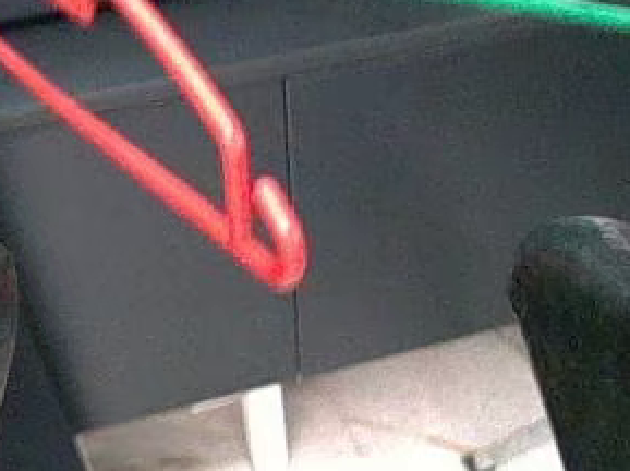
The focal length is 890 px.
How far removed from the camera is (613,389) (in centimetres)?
8.4

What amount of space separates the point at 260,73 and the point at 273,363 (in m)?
0.291

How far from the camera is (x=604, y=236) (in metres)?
0.094

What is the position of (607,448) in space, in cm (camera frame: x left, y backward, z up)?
(-2.7, -8.6, -2.0)

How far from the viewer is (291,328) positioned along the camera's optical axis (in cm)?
80.5

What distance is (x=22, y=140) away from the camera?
1.941 feet

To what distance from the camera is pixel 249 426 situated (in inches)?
37.64

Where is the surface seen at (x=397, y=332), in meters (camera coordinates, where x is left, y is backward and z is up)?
(-0.077, -0.856, -0.092)

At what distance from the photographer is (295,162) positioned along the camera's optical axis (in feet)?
2.303

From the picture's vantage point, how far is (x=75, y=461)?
2.489 feet

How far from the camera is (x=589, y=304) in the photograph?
0.289 ft

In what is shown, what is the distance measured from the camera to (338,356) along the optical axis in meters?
0.845

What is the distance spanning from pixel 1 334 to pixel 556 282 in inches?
2.33

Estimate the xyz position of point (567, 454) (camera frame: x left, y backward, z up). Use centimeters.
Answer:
(-2.6, -9.4, -2.2)
